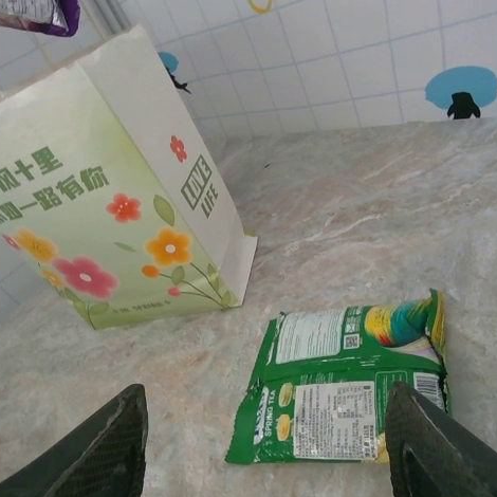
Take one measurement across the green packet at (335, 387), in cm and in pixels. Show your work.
Physical size ≈ 11.6 cm
Edges: (330, 310), (340, 460)
Apparent size = sqrt((340 - 330)^2 + (460 - 310)^2) = 150 px
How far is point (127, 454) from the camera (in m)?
0.082
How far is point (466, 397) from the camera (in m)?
0.277
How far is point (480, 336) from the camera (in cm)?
30.4
